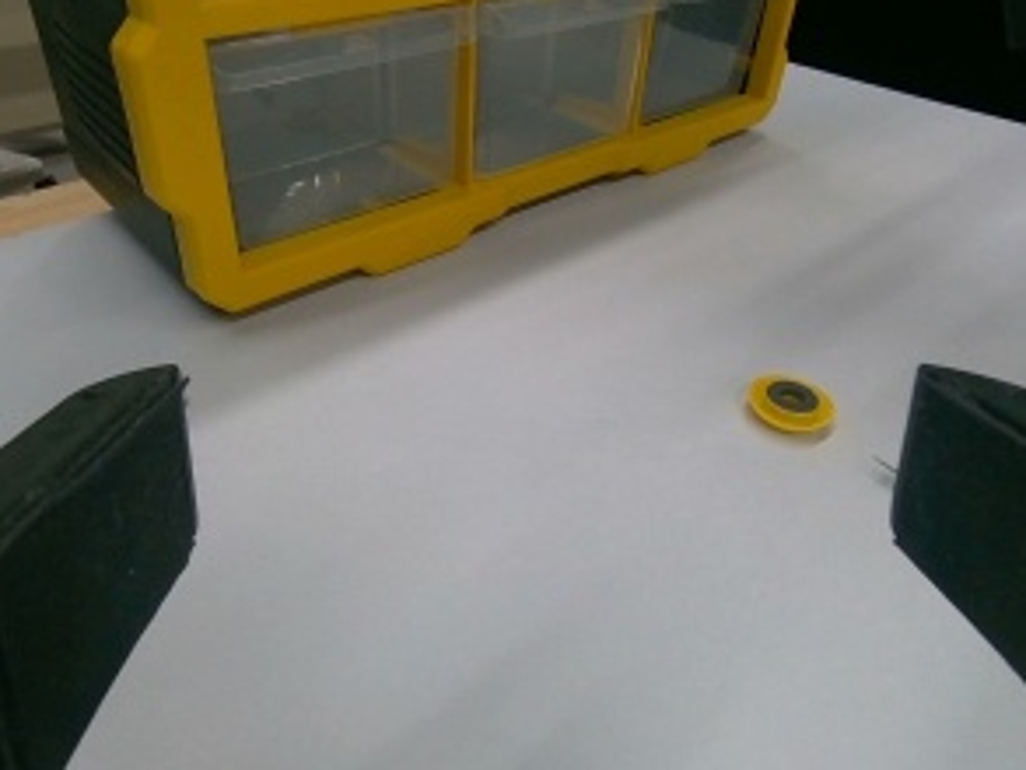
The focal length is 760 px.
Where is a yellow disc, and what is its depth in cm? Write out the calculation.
Pixel: (789, 404)
Edges: (751, 404), (831, 404)
Apparent size = 831 − 751 = 80 px
True size ≈ 2.8 cm
Depth = focal length × true size ÷ apparent size = 760 × 2.8 ÷ 80 = 26.6 cm
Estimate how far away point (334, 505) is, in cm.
22.9
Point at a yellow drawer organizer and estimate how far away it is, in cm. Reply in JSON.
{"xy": [337, 89], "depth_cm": 29.7}
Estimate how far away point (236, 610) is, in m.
0.198
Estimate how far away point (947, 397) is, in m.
0.078
